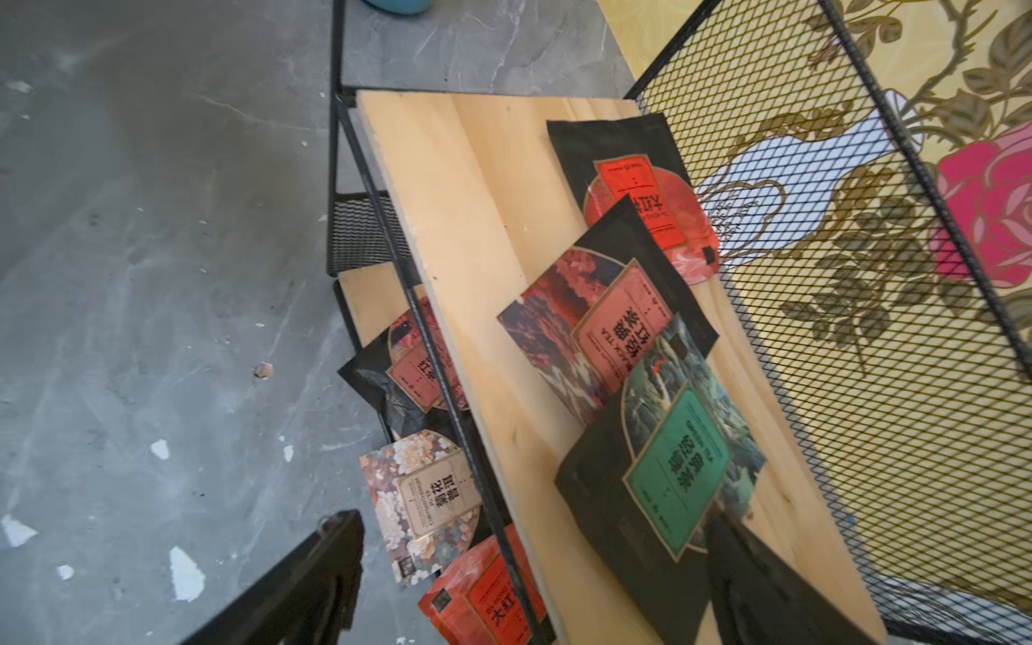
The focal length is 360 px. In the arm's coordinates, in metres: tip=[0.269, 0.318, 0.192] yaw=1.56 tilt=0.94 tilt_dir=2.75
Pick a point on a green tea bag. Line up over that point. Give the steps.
Green tea bag: at (675, 480)
Where the gripper would land: (492, 522)
Gap right in the picture: about 0.067 m
Gap up in the picture: about 0.013 m
Picture right, in the arm's axes = (cos(yaw), sin(yaw)) = (cos(1.56), sin(1.56)) = (0.011, 1.000)
Picture up, in the arm's axes = (-sin(yaw), cos(yaw)) = (-1.000, 0.011)
Move = gap right * picture right + gap up * picture up = 0.067 * (0.011, 1.000) + 0.013 * (-1.000, 0.011) = (-0.012, 0.067) m
New position = tip + move = (0.269, 0.318) + (-0.012, 0.067) = (0.257, 0.385) m
Distance to move = sqrt((-0.012)^2 + 0.067^2) = 0.068 m
Lined up before the move (within 0.02 m)? 0.068 >= 0.02, so no
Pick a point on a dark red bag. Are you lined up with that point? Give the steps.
Dark red bag: at (591, 336)
Where the gripper would land: (492, 522)
Gap right in the picture: about 0.030 m
Gap up in the picture: about 0.059 m
Picture right, in the arm's axes = (cos(yaw), sin(yaw)) = (cos(1.56), sin(1.56)) = (0.011, 1.000)
Picture up, in the arm's axes = (-sin(yaw), cos(yaw)) = (-1.000, 0.011)
Move = gap right * picture right + gap up * picture up = 0.030 * (0.011, 1.000) + 0.059 * (-1.000, 0.011) = (-0.059, 0.031) m
New position = tip + move = (0.269, 0.318) + (-0.059, 0.031) = (0.210, 0.349) m
Distance to move = sqrt((-0.059)^2 + 0.031^2) = 0.067 m
Lined up (within 0.02 m)? 0.067 >= 0.02, so no
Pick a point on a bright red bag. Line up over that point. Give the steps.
Bright red bag: at (646, 212)
Where the gripper would land: (492, 522)
Gap right in the picture: about 0.066 m
Gap up in the picture: about 0.125 m
Picture right, in the arm's axes = (cos(yaw), sin(yaw)) = (cos(1.56), sin(1.56)) = (0.011, 1.000)
Picture up, in the arm's axes = (-sin(yaw), cos(yaw)) = (-1.000, 0.011)
Move = gap right * picture right + gap up * picture up = 0.066 * (0.011, 1.000) + 0.125 * (-1.000, 0.011) = (-0.124, 0.067) m
New position = tip + move = (0.269, 0.318) + (-0.124, 0.067) = (0.145, 0.385) m
Distance to move = sqrt((-0.124)^2 + 0.067^2) = 0.141 m
Lined up before the move (within 0.02 m)? 0.141 >= 0.02, so no
